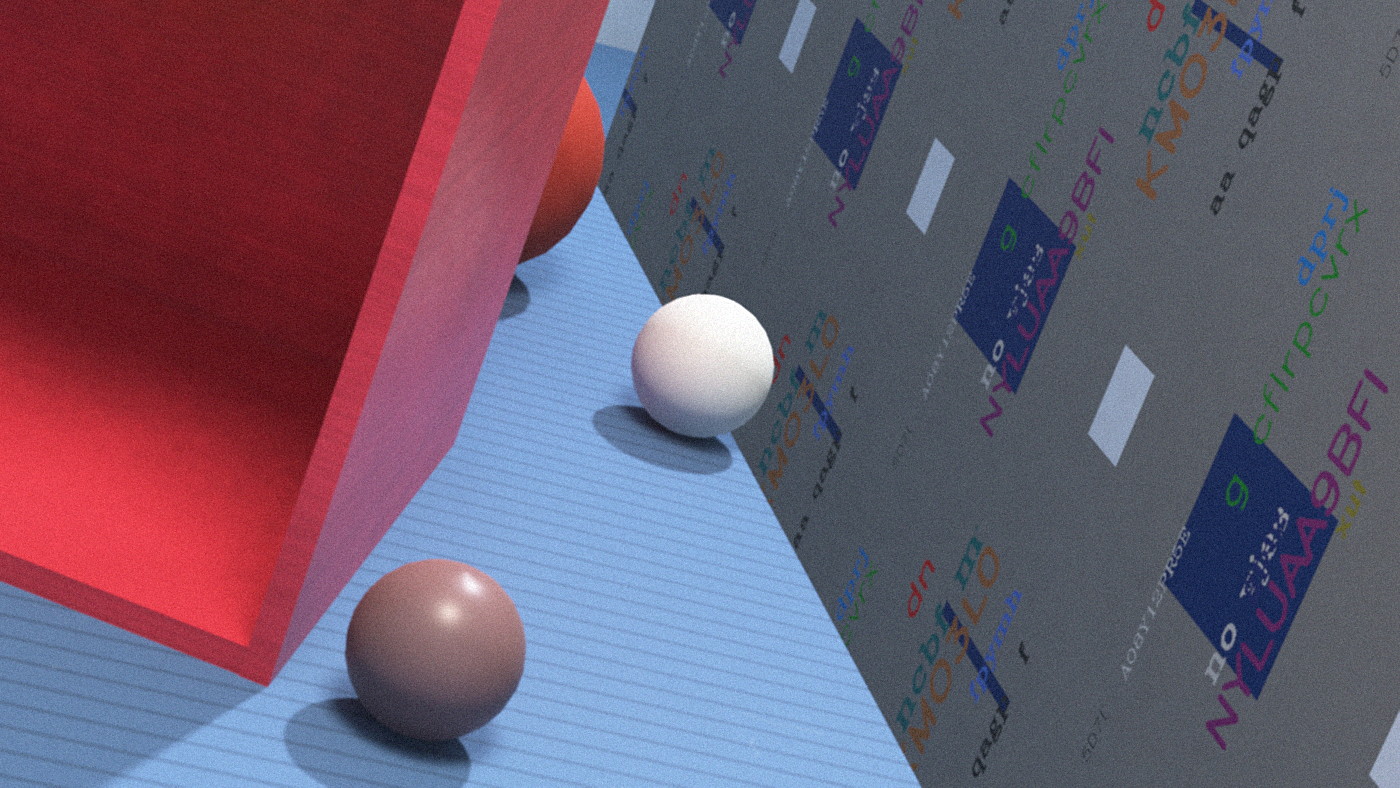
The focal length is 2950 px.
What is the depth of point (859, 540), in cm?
152.0
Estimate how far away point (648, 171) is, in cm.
206.7
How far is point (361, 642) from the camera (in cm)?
57.8
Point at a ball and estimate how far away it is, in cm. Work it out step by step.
Pixel: (435, 649)
Endpoints: (355, 689), (516, 609)
Apparent size = √((516 - 355)² + (689 - 609)²) = 180 px
Actual size ≈ 3.5 cm
Depth = focal length × actual size / apparent size = 2950 × 3.5 / 180 = 57.4 cm
